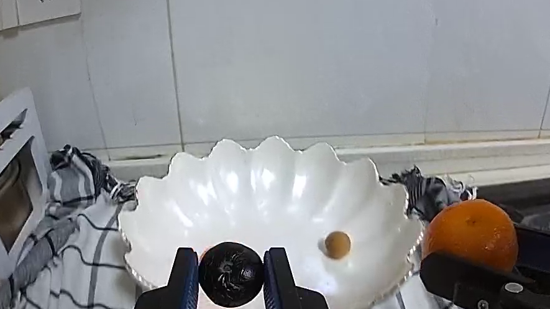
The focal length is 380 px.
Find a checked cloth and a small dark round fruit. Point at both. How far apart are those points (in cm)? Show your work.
Checked cloth: at (86, 274), depth ~ 37.4 cm
Small dark round fruit: at (232, 275), depth ~ 11.8 cm
Gap in the image plane ~ 17.5 cm
Depth gap = 37.4 - 11.8 = 25.6 cm
Distance = sqrt(gap in the image plane**2 + depth gap**2) = sqrt(17.5**2 + 25.6**2) = 31.0 cm
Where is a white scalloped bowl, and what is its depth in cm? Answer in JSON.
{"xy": [266, 175], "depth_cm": 46.7}
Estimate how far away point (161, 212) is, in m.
0.395
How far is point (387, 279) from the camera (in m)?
0.294
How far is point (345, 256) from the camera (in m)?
0.368
